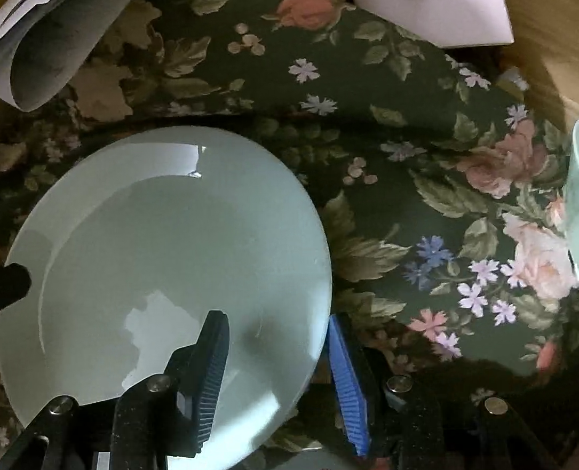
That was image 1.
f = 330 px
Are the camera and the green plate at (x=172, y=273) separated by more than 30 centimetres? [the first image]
No
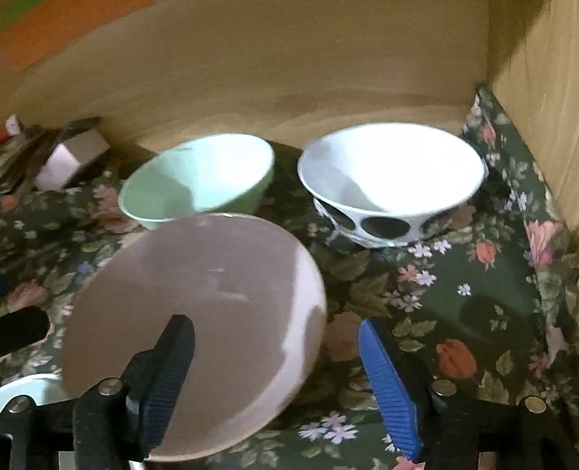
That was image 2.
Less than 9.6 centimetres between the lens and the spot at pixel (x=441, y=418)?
Yes
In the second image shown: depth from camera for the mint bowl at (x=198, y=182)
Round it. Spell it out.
Thirty-four centimetres
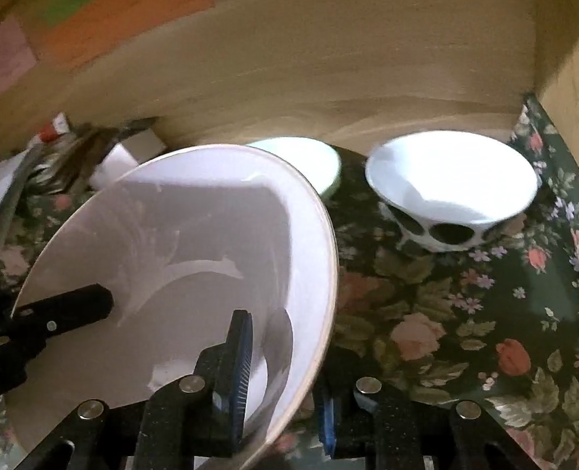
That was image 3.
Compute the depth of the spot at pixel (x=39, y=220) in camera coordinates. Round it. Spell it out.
Twenty-eight centimetres
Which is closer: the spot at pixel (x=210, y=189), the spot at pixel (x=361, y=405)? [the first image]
The spot at pixel (x=361, y=405)
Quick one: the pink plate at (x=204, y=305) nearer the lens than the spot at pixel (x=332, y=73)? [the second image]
Yes
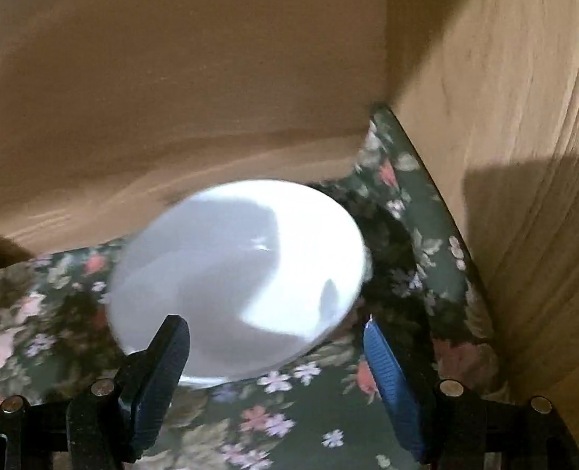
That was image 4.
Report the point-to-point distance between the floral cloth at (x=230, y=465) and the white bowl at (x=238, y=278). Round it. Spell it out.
Twelve centimetres
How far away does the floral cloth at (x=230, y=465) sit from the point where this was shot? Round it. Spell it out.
Fourteen centimetres
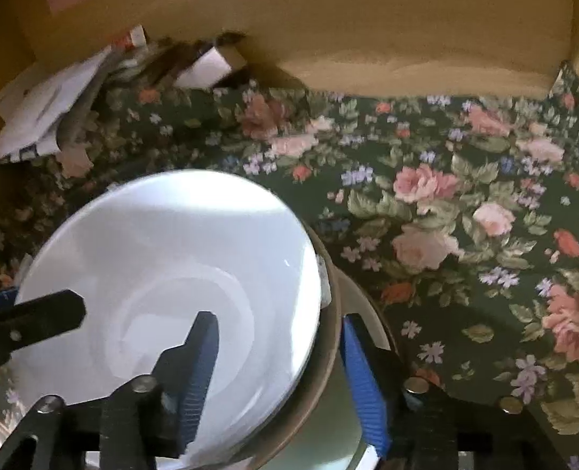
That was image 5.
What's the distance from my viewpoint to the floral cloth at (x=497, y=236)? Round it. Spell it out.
Twenty-two centimetres
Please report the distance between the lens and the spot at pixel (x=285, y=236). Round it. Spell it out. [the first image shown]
Fourteen centimetres
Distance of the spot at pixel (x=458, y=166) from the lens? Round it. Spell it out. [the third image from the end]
Twenty-eight centimetres
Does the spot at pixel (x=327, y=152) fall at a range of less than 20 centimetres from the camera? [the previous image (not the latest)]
No
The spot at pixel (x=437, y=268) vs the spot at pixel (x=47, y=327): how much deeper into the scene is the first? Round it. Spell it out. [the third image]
Eleven centimetres
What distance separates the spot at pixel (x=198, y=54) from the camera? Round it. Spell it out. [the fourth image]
Eighteen centimetres
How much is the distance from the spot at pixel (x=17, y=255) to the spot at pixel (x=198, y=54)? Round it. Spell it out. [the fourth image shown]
Twenty-eight centimetres
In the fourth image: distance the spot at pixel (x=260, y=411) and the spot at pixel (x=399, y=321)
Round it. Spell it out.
Ten centimetres
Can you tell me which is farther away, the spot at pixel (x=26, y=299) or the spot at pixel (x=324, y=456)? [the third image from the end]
The spot at pixel (x=324, y=456)
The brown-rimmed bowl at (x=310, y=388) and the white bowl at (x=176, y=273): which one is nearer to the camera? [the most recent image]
The brown-rimmed bowl
